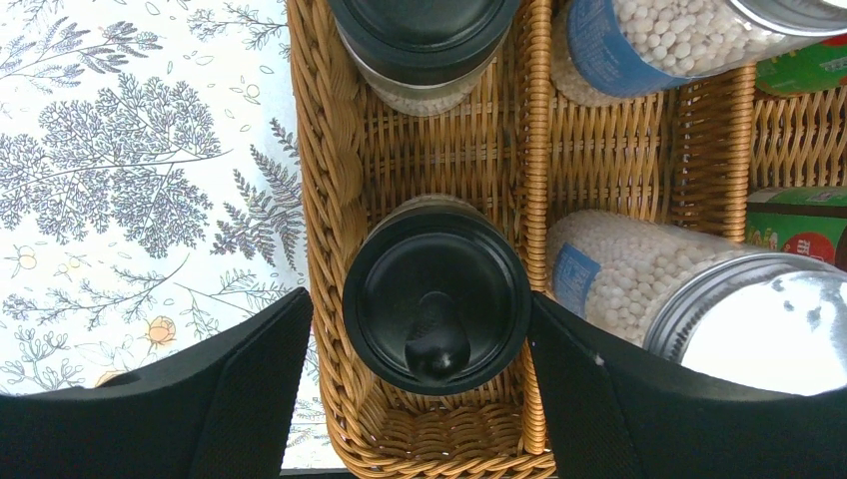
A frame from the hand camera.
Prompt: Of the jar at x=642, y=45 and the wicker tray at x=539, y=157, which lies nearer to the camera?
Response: The jar.

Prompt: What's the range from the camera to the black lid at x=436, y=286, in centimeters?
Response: 12.4cm.

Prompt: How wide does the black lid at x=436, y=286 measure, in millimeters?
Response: 56mm.

